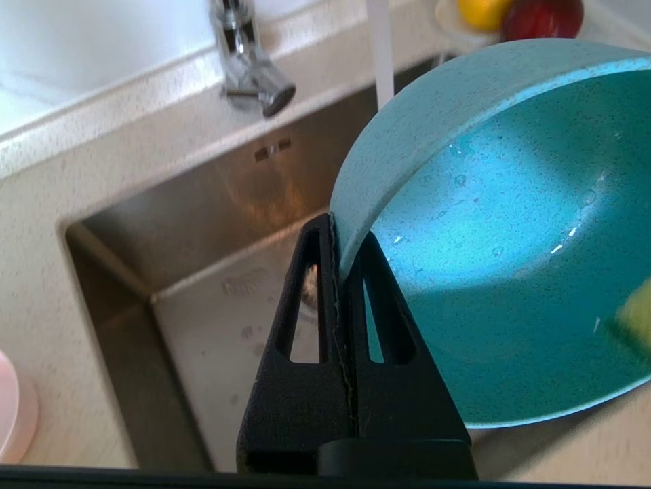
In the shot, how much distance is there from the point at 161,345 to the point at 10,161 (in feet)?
0.941

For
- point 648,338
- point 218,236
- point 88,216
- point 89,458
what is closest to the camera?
point 648,338

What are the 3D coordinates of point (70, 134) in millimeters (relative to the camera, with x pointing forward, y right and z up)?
(464, -282, 122)

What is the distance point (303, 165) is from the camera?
1.840 ft

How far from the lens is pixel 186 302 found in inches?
24.64

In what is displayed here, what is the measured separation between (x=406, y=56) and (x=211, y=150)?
248mm

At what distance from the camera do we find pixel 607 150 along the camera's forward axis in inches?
5.89

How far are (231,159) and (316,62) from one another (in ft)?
0.495

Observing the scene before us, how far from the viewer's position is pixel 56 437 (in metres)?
0.334

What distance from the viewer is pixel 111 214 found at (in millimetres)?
454

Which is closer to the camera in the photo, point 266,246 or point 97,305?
point 97,305

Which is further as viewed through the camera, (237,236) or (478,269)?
(237,236)

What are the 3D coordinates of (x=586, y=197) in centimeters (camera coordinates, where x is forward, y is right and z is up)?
(16.2, 9.2, 1.6)

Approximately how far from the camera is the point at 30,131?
1.438 feet

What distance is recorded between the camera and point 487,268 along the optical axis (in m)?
0.180

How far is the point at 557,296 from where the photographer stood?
0.554 feet

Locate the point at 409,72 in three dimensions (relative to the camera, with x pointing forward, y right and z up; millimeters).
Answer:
(518, 96, 198)

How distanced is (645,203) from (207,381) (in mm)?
538

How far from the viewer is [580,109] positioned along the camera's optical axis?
0.142 metres

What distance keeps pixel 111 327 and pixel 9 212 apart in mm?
167

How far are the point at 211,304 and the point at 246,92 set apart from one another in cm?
32.9

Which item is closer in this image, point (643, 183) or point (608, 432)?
point (643, 183)

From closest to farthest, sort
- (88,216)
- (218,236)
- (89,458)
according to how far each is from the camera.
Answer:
(89,458), (88,216), (218,236)
